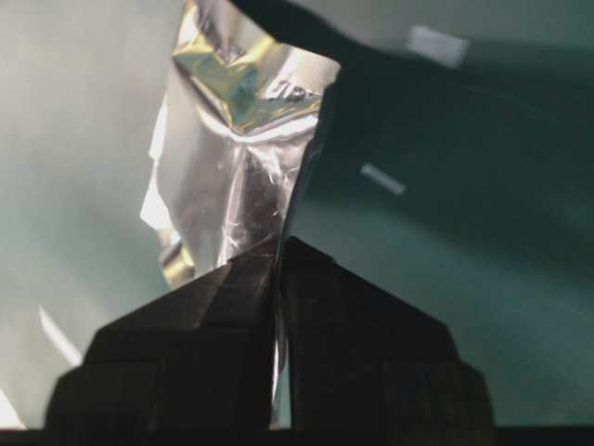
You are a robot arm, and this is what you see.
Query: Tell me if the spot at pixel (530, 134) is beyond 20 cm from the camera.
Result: nope
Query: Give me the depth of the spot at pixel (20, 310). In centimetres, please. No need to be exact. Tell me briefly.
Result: The camera is separated from the spot at pixel (20, 310) by 42 cm.
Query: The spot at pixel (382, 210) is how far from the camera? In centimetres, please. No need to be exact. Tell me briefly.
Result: From where the picture was taken, the spot at pixel (382, 210) is about 21 cm away.
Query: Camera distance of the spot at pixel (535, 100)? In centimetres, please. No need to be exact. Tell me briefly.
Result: From the lens, the spot at pixel (535, 100) is about 17 cm away.
